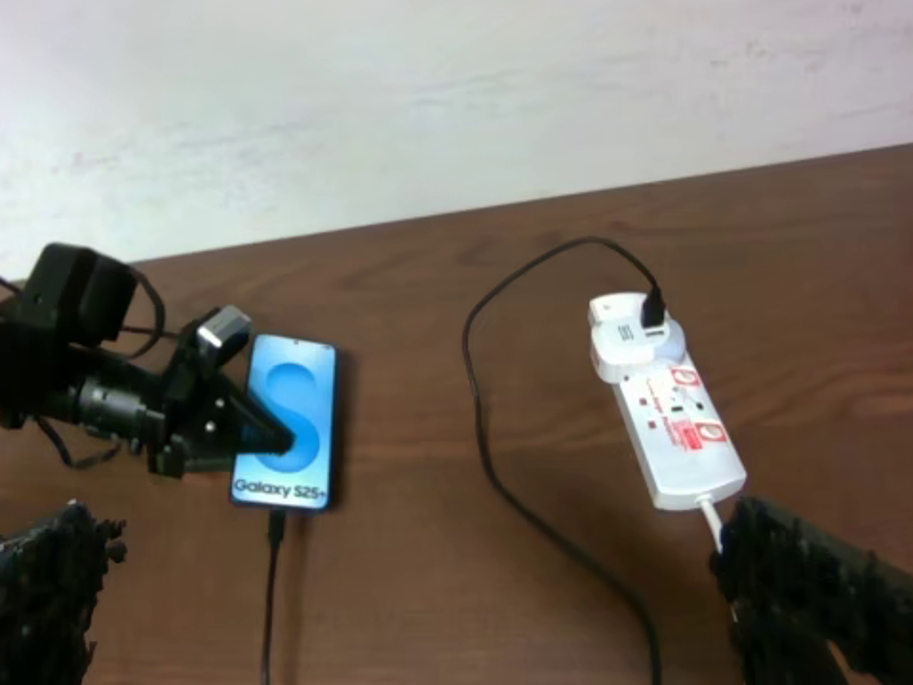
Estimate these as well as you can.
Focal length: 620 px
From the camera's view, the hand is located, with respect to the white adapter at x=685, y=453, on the left.
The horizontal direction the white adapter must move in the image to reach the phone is left.
